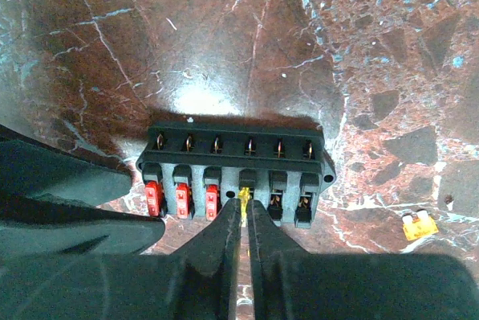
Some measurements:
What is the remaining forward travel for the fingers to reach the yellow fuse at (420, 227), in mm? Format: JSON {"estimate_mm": 15}
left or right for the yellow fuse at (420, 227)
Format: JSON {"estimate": "right"}
